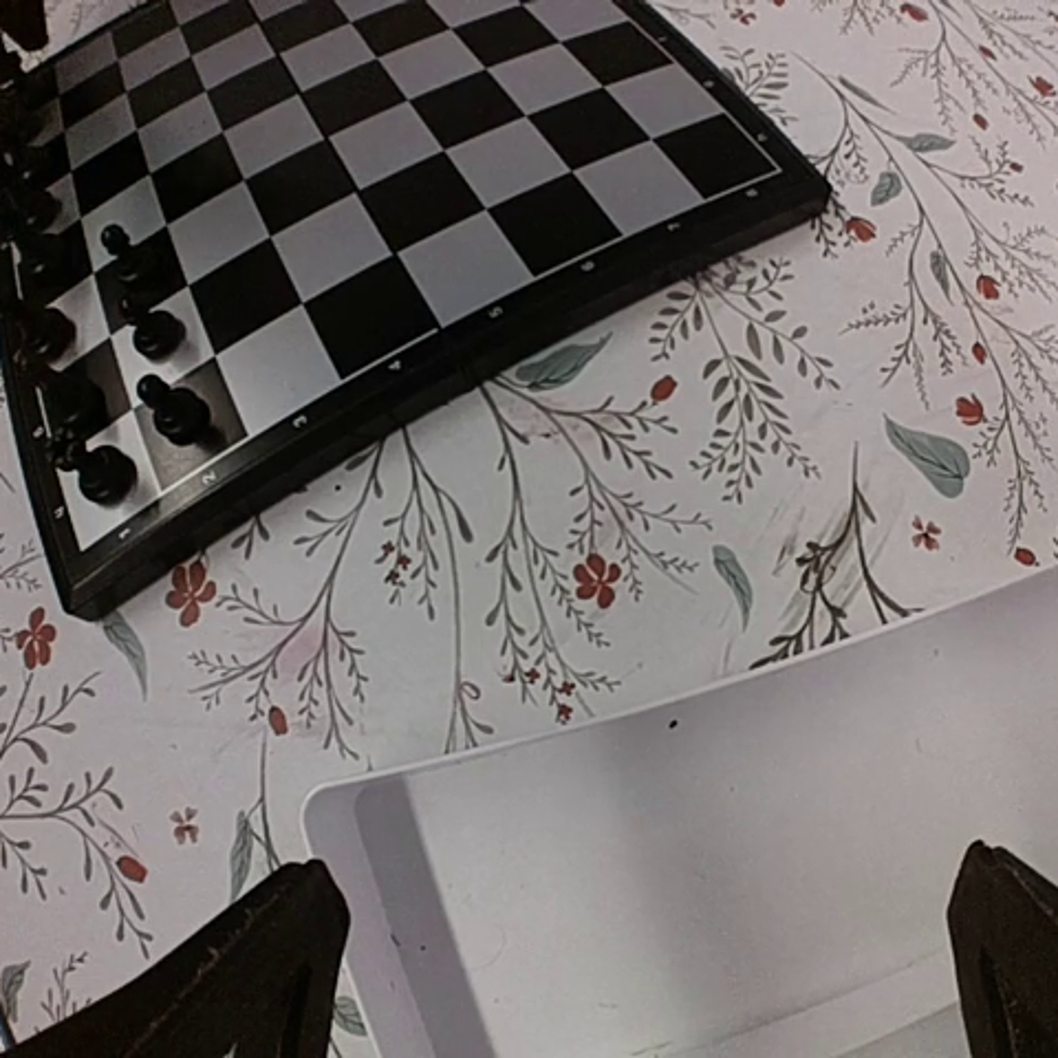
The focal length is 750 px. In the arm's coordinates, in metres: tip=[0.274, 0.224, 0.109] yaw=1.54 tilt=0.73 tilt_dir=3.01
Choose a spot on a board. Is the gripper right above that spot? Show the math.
Board: pixel (389, 197)
Going straight down, the gripper lands at: (608, 824)
Gap right in the picture ≈ -0.071 m
Gap up in the picture ≈ 0.188 m
Picture right, in the arm's axes = (cos(yaw), sin(yaw)) = (cos(1.54), sin(1.54)) = (0.031, 1.000)
Picture up, in the arm's axes = (-sin(yaw), cos(yaw)) = (-1.000, 0.031)
Move = gap right × picture right + gap up × picture up = -0.071 × (0.031, 1.000) + 0.188 × (-1.000, 0.031) = (-0.190, -0.065) m
Target = tip + move = (0.274, 0.224) + (-0.190, -0.065) = (0.084, 0.159) m
Distance to move = √((-0.190)² + (-0.065)²) = 0.201 m
Lined up (within 0.02 m)? 0.201 ≥ 0.02, so no
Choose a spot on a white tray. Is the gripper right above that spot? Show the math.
White tray: pixel (710, 871)
Going straight down, the gripper lands at: (608, 824)
Gap right in the picture ≈ 0.027 m
Gap up in the picture ≈ -0.014 m
Picture right, in the arm's axes = (cos(yaw), sin(yaw)) = (cos(1.54), sin(1.54)) = (0.031, 1.000)
Picture up, in the arm's axes = (-sin(yaw), cos(yaw)) = (-1.000, 0.031)
Move = gap right × picture right + gap up × picture up = 0.027 × (0.031, 1.000) + (-0.014) × (-1.000, 0.031) = (0.015, 0.027) m
Target = tip + move = (0.274, 0.224) + (0.015, 0.027) = (0.289, 0.251) m
Distance to move = √(0.015² + 0.027²) = 0.031 m
Lined up (within 0.02 m)? 0.031 ≥ 0.02, so no
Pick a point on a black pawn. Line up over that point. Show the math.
Black pawn: pixel (181, 417)
Going straight down, the gripper lands at: (608, 824)
Gap right in the picture ≈ -0.123 m
Gap up in the picture ≈ 0.108 m
Picture right, in the arm's axes = (cos(yaw), sin(yaw)) = (cos(1.54), sin(1.54)) = (0.031, 1.000)
Picture up, in the arm's axes = (-sin(yaw), cos(yaw)) = (-1.000, 0.031)
Move = gap right × picture right + gap up × picture up = -0.123 × (0.031, 1.000) + 0.108 × (-1.000, 0.031) = (-0.112, -0.120) m
Target = tip + move = (0.274, 0.224) + (-0.112, -0.120) = (0.162, 0.104) m
Distance to move = √((-0.112)² + (-0.120)²) = 0.164 m
Lined up already (within 0.02 m)? 0.164 ≥ 0.02, so no
